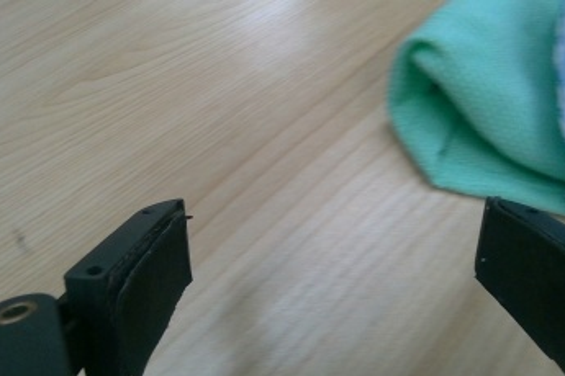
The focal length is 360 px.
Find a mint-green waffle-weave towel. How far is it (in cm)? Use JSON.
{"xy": [474, 94], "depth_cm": 13.7}
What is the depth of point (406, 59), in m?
0.141
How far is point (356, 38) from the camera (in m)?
0.181
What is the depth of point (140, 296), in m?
0.072
